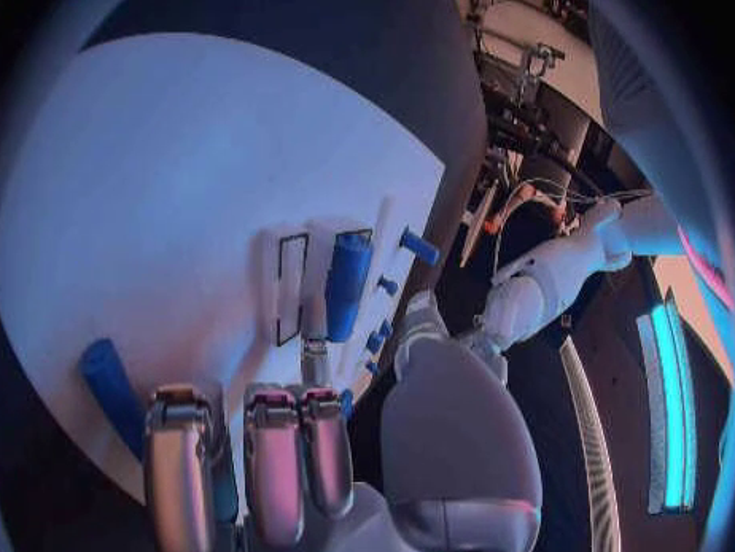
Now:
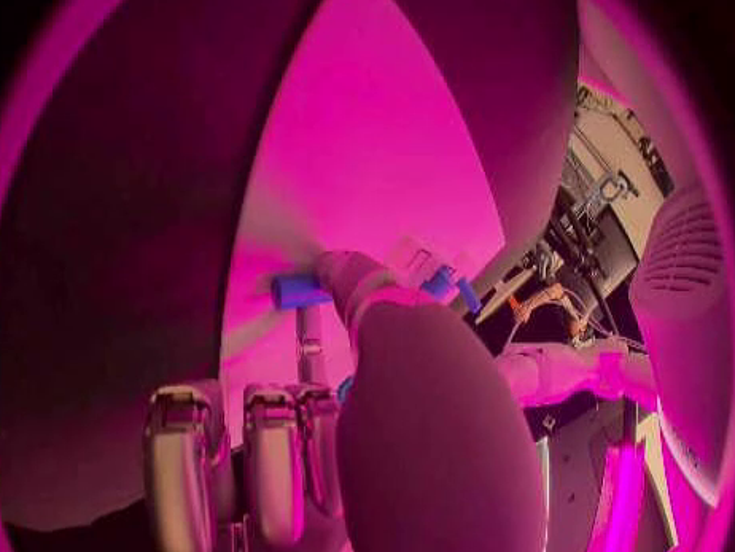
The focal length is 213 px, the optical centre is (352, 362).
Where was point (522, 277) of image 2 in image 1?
[488, 198]
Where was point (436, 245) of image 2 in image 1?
[330, 216]
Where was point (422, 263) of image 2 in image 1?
[304, 253]
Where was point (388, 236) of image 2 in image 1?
[227, 257]
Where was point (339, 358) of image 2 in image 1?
hidden
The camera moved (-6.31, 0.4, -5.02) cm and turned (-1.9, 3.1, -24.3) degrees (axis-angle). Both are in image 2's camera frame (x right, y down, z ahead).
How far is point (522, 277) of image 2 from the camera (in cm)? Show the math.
In image 1: (488, 198)
Lens distortion: too large to triangulate
Depth ~ 126.5 cm
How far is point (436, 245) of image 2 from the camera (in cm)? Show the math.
In image 1: (330, 216)
Lens distortion: too large to triangulate
Depth ~ 17.1 cm
